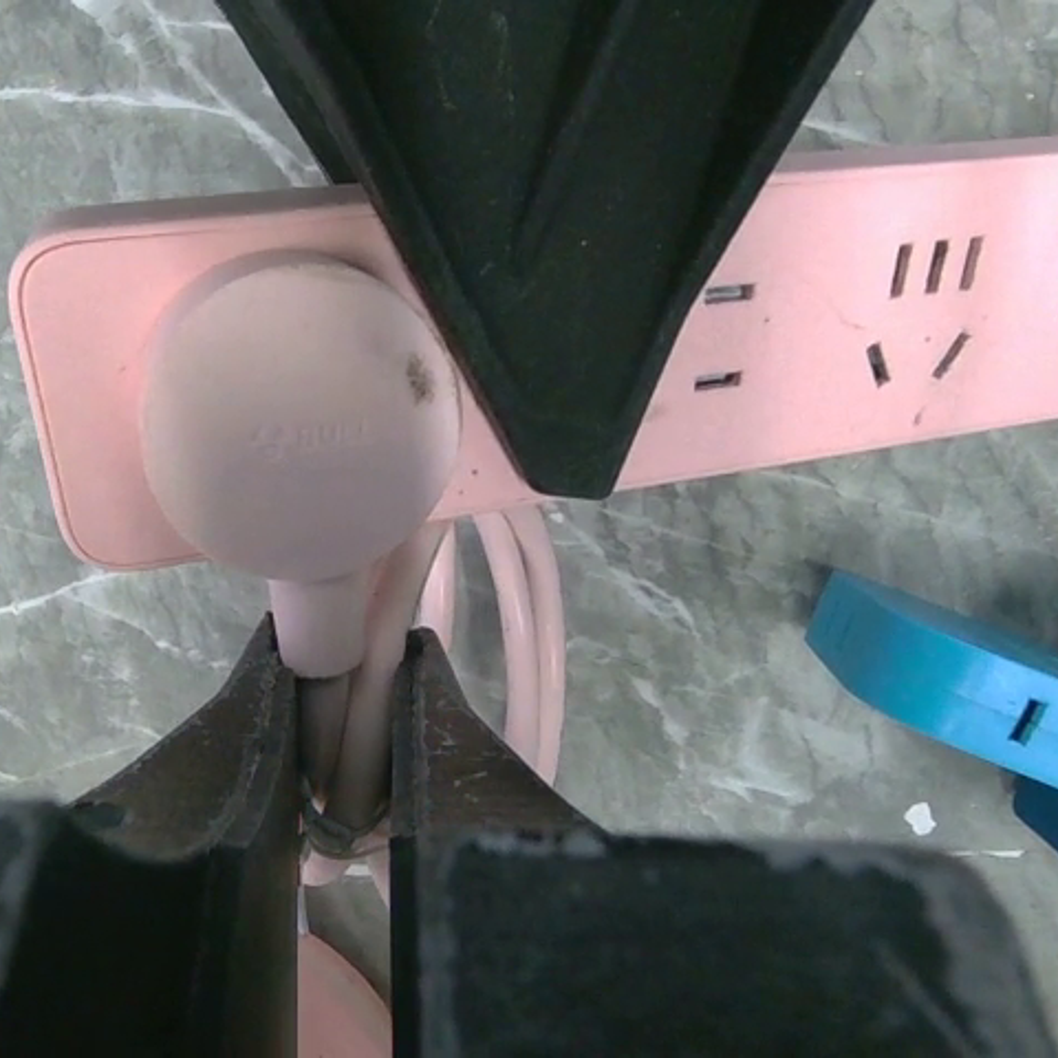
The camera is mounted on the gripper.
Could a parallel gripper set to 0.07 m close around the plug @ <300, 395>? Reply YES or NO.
YES

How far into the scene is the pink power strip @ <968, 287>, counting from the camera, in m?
Roughly 0.142 m

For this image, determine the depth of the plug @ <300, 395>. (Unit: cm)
Roughly 10.1 cm

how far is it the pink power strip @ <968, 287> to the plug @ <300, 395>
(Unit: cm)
Roughly 10.7 cm

